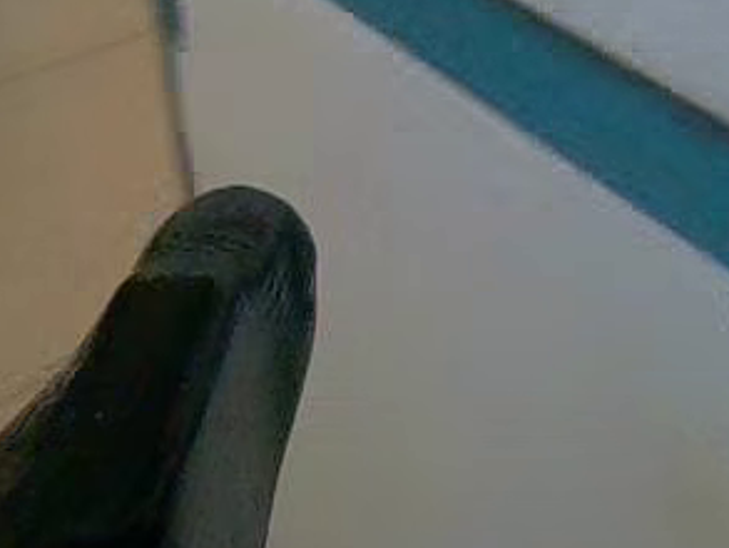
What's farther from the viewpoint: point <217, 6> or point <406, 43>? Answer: Point <217, 6>.
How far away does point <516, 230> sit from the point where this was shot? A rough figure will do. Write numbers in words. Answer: Twenty-three centimetres.
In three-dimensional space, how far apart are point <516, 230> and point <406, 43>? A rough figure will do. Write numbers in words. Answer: Five centimetres.
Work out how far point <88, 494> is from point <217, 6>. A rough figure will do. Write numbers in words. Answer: Twenty-six centimetres.
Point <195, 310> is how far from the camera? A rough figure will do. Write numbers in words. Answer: Eight centimetres.
